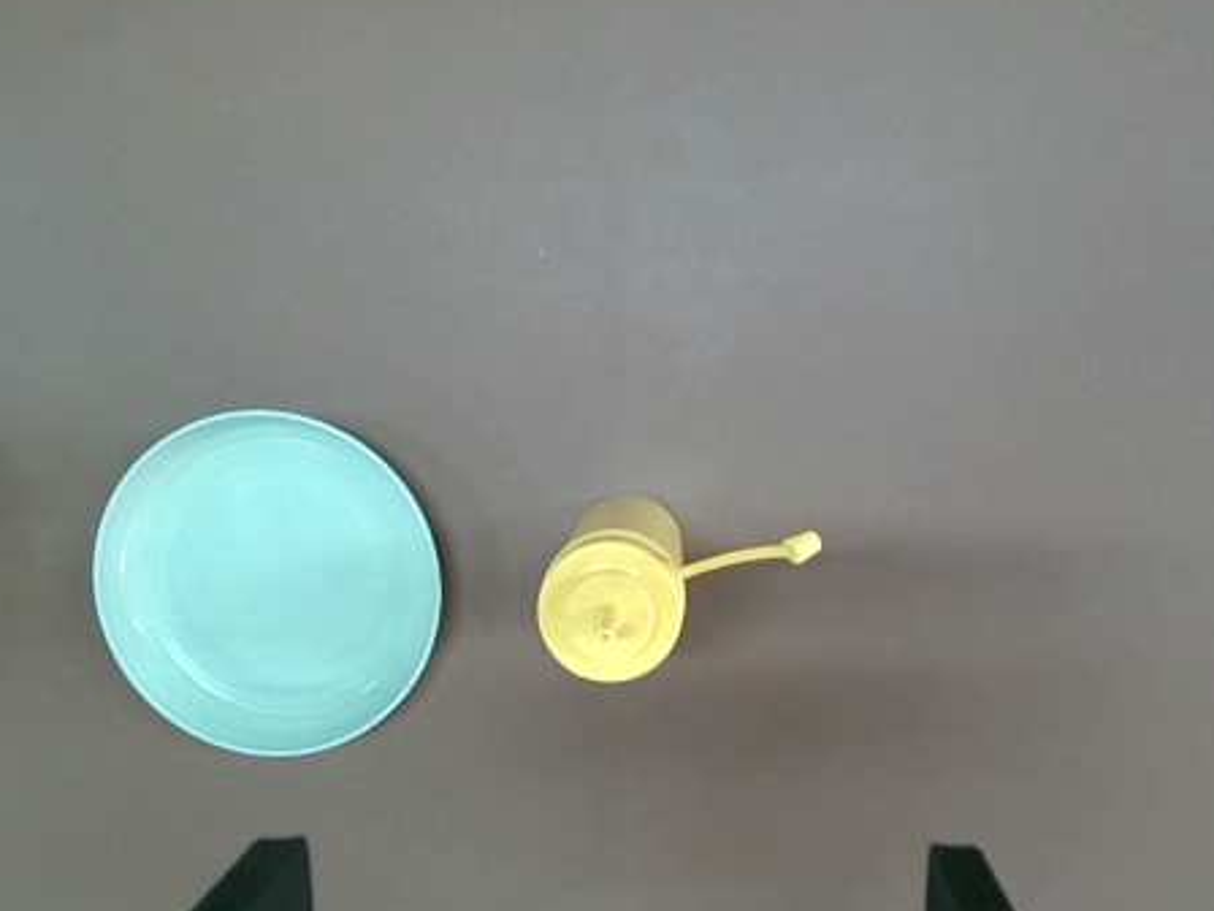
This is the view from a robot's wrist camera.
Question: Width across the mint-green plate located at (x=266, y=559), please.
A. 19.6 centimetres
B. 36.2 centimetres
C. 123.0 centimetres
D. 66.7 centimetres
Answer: A.

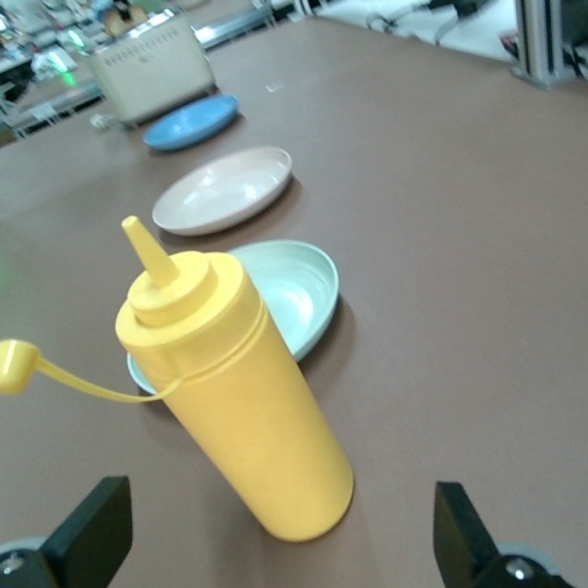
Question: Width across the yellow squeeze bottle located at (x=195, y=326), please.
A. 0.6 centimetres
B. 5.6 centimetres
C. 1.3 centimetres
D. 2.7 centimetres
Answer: B.

